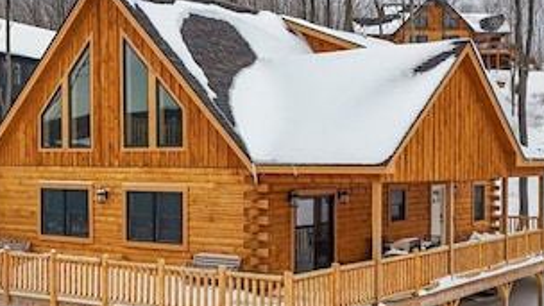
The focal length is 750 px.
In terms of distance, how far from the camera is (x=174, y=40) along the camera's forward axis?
52.4 ft

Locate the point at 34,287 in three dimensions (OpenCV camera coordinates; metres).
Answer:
(-4.58, 2.60, 14.34)

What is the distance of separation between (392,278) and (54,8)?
51.9 meters

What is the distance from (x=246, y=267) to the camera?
48.1 feet

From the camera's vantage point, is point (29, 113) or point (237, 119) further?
point (29, 113)

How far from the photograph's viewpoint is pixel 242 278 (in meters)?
12.5

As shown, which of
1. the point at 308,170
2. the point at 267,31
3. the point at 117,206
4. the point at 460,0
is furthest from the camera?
the point at 460,0

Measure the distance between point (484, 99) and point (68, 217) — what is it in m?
10.1

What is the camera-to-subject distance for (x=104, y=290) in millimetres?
13208

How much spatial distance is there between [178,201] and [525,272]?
28.8 feet

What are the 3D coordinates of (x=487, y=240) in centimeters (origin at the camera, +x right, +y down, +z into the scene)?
(490, 200, 1683)

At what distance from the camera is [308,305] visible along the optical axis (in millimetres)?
11759

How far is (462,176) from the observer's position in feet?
54.6

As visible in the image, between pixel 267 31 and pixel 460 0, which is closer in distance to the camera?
pixel 267 31

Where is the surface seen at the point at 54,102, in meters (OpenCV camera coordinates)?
(-5.08, -1.16, 17.62)

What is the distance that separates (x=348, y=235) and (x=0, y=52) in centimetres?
2932

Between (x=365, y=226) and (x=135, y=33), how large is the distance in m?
7.06

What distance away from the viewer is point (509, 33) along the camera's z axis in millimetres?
63929

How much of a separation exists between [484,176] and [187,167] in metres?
7.12

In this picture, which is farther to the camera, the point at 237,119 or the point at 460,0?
the point at 460,0

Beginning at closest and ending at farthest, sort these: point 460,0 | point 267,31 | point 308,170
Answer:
point 308,170 → point 267,31 → point 460,0

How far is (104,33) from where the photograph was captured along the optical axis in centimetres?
1667

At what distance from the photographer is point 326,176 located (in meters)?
13.9
